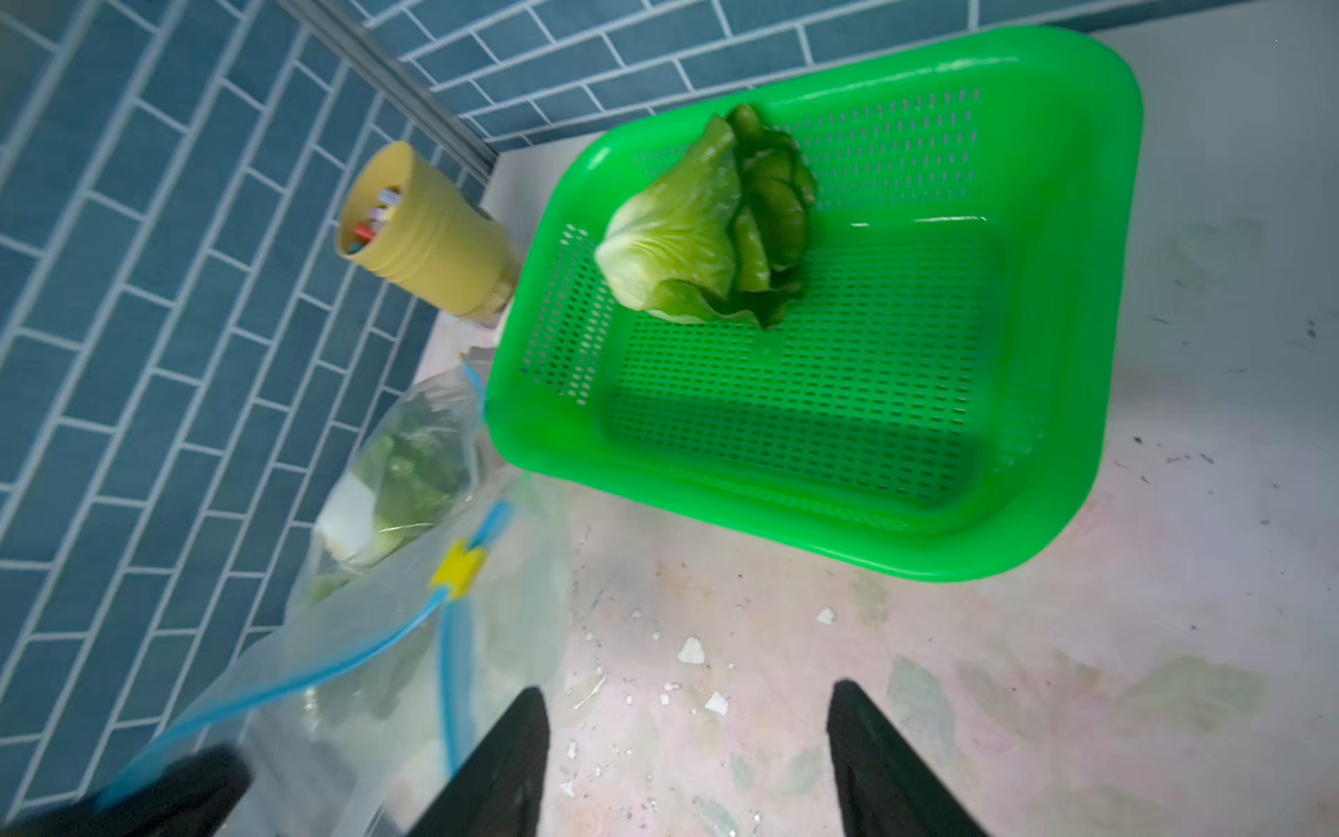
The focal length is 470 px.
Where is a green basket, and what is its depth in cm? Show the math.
Pixel: (886, 434)
Opposite edges: (533, 247), (1115, 320)
Span in pixels = √((1115 - 533)² + (320 - 247)²) = 587 px
Physical span ≈ 37.2 cm
Distance from the camera = focal length · physical span / span in pixels = 470 · 37.2 / 587 = 29.8 cm
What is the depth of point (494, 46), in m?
0.511
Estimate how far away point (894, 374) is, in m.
0.318
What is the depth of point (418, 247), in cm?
43.5
